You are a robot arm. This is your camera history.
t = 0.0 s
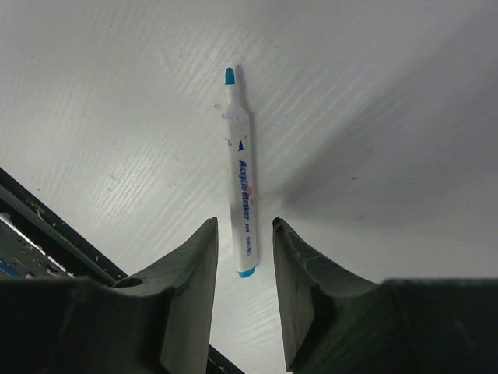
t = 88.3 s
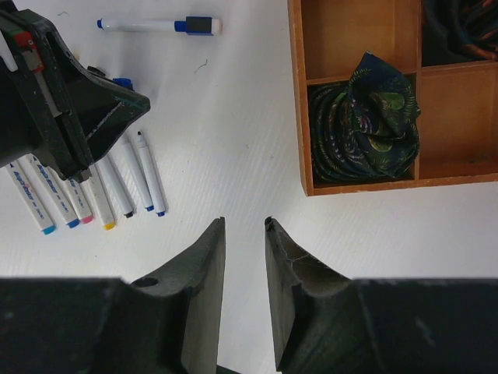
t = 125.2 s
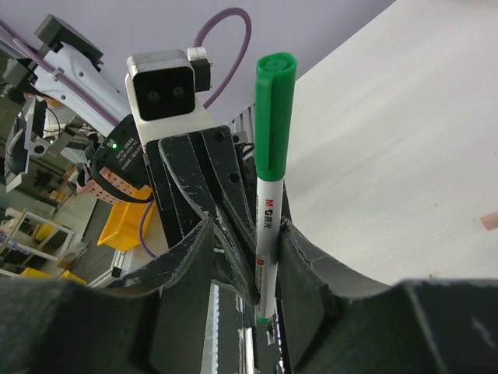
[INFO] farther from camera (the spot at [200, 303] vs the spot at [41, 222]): spot at [41, 222]
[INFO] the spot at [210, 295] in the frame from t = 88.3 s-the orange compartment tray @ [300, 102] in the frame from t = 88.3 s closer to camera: spot at [210, 295] in the frame from t = 88.3 s
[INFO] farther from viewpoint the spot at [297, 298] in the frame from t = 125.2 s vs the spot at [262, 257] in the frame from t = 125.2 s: spot at [262, 257] in the frame from t = 125.2 s
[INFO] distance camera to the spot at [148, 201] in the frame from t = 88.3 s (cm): 31
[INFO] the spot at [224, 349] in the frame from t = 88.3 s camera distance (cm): 35
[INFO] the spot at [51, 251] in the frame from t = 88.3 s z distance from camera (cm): 34
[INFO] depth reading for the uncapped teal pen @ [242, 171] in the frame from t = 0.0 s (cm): 14
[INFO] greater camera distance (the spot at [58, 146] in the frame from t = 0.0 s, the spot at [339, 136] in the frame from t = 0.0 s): spot at [58, 146] in the frame from t = 0.0 s
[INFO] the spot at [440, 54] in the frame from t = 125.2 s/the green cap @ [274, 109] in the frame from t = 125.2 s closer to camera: green cap @ [274, 109] in the frame from t = 125.2 s
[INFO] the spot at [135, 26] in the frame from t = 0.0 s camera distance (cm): 13
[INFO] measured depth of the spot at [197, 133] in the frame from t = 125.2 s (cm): 21
